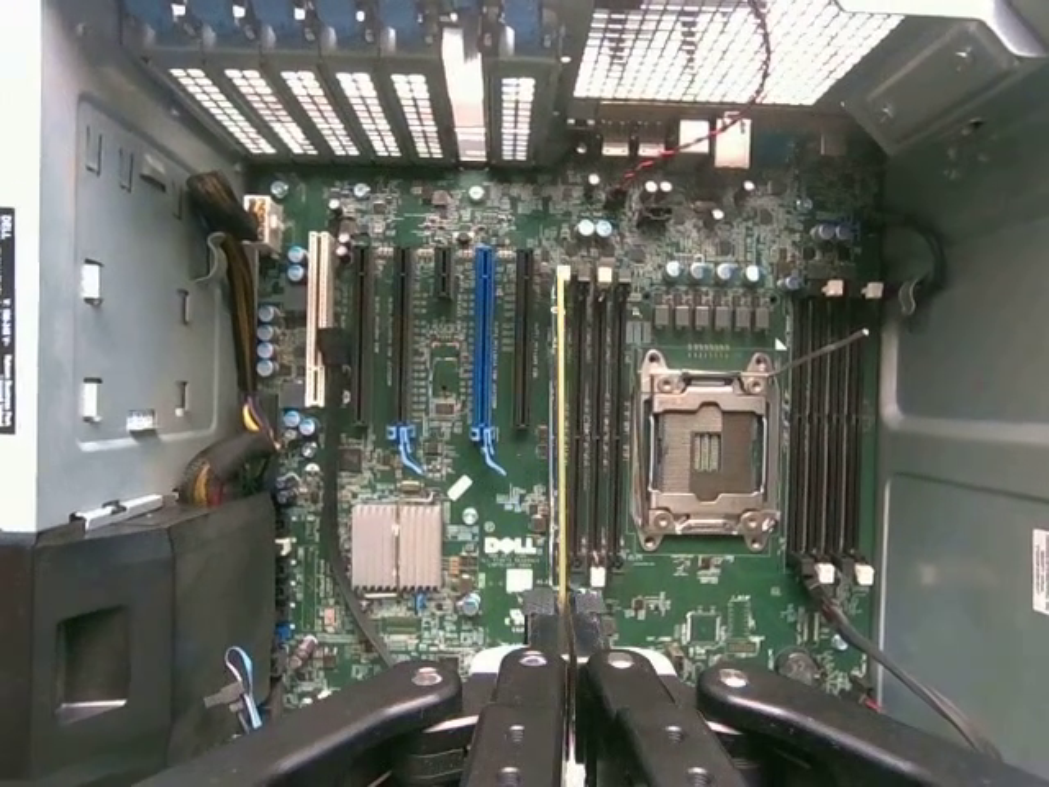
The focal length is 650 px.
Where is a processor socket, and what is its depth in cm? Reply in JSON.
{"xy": [705, 425], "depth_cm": 33.1}
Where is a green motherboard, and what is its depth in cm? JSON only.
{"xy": [708, 274], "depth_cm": 33.3}
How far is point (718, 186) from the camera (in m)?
0.329
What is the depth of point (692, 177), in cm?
33.2
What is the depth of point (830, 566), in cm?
31.9
